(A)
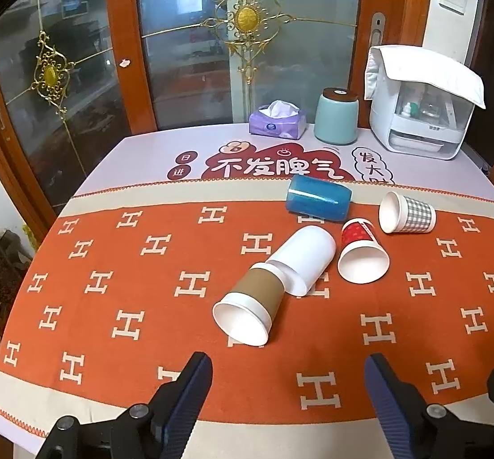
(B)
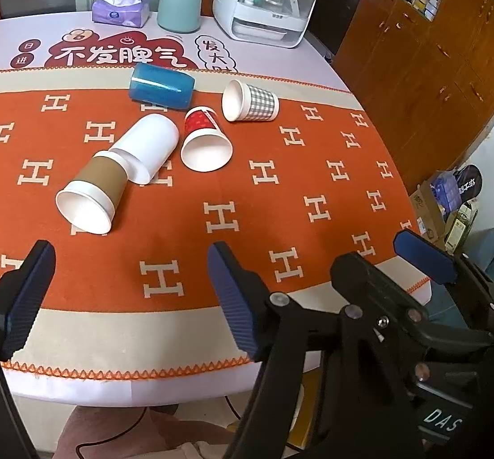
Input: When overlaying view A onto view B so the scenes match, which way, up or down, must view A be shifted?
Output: up
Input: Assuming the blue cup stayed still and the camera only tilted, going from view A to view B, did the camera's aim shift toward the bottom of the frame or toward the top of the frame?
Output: toward the bottom of the frame
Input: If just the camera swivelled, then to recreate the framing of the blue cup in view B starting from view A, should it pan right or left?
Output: right
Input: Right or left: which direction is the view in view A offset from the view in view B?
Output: left
